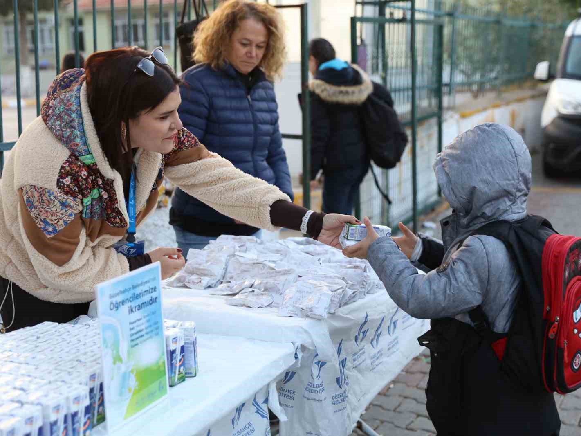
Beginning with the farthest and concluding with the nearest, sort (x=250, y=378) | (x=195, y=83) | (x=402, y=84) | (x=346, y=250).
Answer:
(x=402, y=84), (x=195, y=83), (x=346, y=250), (x=250, y=378)

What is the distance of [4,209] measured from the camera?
214 centimetres

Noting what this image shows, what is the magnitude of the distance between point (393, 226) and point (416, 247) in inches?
182

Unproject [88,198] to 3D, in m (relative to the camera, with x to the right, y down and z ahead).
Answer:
(-0.58, -0.06, 2.10)

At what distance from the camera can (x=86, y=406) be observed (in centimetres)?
159

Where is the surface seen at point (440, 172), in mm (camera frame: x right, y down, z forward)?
(454, -138, 2191)

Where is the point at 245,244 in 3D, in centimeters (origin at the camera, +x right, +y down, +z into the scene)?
(-18, 11, 295)

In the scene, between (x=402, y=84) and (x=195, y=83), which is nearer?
(x=195, y=83)

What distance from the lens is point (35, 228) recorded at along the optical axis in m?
2.02

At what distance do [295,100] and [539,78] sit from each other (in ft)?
14.0

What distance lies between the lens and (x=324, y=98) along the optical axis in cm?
535

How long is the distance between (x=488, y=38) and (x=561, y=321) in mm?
9674

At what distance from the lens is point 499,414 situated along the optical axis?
7.13 feet

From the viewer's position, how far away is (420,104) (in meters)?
7.57

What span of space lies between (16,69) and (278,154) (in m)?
1.39

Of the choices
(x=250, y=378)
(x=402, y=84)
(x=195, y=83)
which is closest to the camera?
(x=250, y=378)

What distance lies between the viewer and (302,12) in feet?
14.8

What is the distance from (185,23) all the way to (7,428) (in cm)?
314

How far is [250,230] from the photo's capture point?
3.62 metres

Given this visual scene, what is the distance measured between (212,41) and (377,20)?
271 cm

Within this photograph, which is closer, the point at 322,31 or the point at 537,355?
the point at 537,355

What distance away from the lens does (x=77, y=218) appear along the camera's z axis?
2058 millimetres

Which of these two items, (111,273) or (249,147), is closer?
(111,273)
